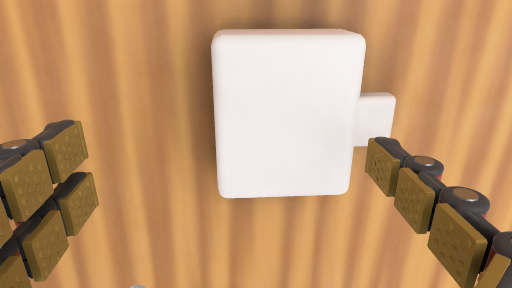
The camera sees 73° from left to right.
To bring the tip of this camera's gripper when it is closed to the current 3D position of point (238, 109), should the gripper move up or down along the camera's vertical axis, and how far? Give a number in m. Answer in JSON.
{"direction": "up", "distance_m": 0.025}

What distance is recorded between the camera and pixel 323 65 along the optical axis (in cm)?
17.7

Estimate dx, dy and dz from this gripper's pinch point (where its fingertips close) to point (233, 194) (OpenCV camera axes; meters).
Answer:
(-0.001, 0.023, 0.036)

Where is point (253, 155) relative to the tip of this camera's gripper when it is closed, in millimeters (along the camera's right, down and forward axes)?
(11, -1, 26)

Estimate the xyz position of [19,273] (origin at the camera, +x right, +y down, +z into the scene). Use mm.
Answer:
(-75, 41, 110)

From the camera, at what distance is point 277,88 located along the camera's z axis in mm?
180

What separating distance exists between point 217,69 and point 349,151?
0.286 feet

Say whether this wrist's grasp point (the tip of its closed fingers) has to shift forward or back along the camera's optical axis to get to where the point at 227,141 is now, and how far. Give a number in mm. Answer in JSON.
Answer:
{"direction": "forward", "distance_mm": 22}

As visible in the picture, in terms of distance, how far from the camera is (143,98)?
0.22 metres

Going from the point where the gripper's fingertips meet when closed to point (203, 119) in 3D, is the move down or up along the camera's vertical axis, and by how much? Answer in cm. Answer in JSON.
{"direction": "up", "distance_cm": 2.3}

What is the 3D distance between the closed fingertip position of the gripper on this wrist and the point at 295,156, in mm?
44

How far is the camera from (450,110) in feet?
0.77

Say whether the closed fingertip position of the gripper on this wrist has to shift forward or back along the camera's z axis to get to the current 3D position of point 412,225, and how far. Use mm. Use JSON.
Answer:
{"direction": "back", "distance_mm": 39}

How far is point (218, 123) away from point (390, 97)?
0.10m

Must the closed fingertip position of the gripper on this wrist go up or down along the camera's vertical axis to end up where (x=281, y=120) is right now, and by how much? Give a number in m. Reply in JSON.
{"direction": "up", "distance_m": 0.020}

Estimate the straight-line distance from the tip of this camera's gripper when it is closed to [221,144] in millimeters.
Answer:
25

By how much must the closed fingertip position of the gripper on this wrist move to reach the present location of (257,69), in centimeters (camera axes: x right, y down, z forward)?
(1.3, -4.5, 0.8)

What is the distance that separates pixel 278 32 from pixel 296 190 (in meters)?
0.09

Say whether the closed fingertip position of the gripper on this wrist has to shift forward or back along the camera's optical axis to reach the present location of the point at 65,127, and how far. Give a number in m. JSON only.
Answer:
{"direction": "back", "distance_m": 0.023}

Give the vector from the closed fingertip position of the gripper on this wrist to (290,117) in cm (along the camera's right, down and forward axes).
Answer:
(3.1, -2.1, 1.9)
